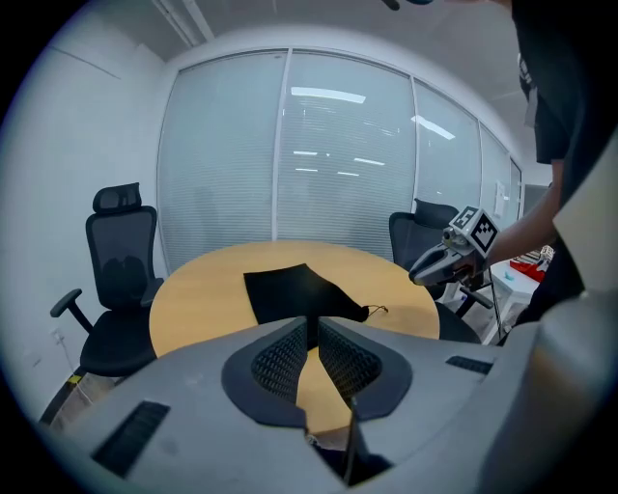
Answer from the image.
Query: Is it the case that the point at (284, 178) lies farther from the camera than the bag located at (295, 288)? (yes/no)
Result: Yes.
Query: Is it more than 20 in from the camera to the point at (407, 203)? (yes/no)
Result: Yes.
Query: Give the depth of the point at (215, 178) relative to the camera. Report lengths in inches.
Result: 35.2 in.
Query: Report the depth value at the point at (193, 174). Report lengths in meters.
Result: 0.863 m.
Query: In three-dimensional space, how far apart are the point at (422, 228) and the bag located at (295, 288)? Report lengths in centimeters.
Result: 79.8 cm.
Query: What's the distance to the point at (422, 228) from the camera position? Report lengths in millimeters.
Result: 729 mm.
